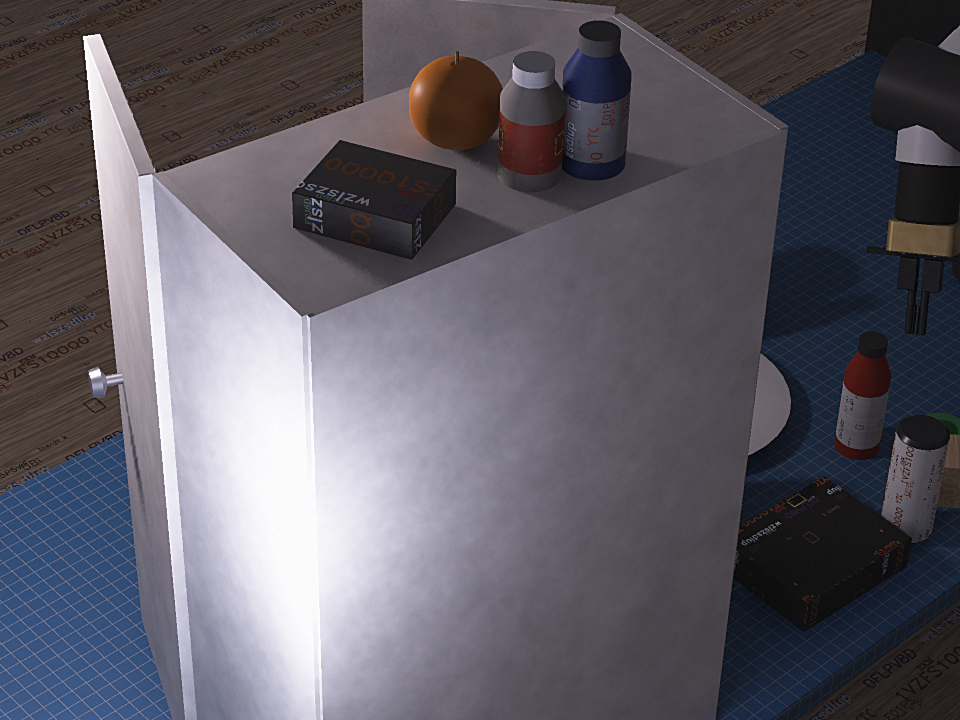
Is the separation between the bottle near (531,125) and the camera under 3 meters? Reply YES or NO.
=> YES
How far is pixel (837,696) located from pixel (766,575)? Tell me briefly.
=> 1.04 meters
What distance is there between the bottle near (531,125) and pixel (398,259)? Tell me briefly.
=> roughly 0.14 meters
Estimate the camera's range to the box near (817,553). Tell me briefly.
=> Roughly 2.24 meters.
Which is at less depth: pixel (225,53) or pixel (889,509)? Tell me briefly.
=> Looks like pixel (889,509).
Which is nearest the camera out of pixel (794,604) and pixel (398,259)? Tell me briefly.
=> Pixel (398,259) is closest.
